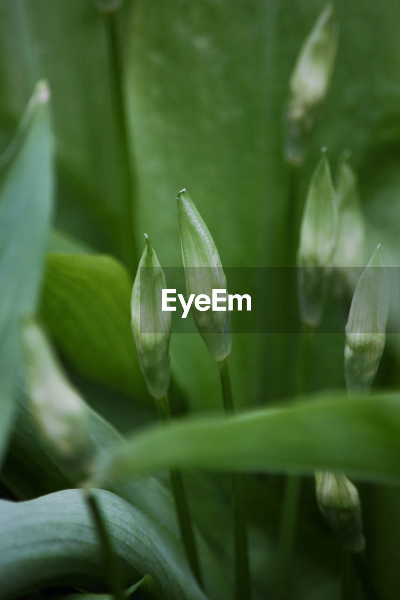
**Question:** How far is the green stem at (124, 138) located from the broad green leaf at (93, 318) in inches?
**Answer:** 1.9 inches

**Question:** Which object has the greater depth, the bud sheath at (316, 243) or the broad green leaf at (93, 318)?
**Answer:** the broad green leaf

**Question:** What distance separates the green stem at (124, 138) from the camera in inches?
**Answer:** 8.5 inches

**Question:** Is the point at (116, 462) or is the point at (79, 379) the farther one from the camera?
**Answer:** the point at (79, 379)

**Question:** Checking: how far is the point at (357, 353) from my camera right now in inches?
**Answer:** 5.8 inches

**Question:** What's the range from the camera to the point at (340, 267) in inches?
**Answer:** 7.2 inches

